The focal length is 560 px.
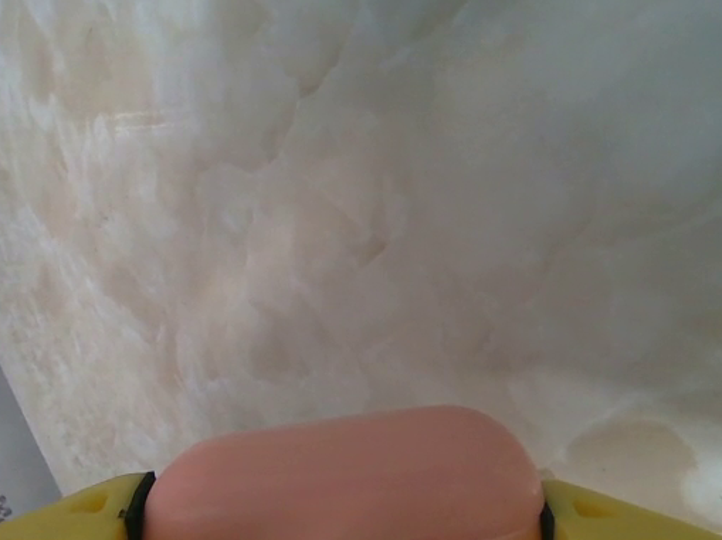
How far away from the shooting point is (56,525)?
2.81 inches

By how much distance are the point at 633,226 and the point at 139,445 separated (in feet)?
0.95

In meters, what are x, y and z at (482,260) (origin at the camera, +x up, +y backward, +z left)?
(0.002, -0.124, -0.027)

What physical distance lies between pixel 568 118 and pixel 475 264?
0.04 m

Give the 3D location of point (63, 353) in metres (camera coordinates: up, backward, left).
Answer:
(-0.054, -0.353, 0.194)

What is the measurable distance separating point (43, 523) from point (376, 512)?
0.148 feet

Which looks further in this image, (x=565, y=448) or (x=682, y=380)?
(x=565, y=448)

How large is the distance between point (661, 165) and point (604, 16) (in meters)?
0.03

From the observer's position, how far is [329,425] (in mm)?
83

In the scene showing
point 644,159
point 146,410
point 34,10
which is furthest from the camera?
point 146,410

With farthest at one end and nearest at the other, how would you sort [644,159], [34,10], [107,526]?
[34,10]
[644,159]
[107,526]

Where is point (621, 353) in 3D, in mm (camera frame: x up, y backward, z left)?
(-16, -109, -51)

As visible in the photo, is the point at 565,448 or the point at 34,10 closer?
the point at 565,448

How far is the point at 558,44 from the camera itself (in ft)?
0.33

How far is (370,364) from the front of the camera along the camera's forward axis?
158mm

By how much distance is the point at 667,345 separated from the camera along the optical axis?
103mm

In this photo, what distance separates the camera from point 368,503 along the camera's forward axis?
0.07 meters

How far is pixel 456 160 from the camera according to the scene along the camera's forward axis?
0.12 meters

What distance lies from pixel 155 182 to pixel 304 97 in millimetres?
90

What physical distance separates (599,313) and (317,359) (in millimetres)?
90

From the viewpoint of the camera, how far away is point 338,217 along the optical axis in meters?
0.15

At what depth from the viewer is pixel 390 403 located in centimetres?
15.7
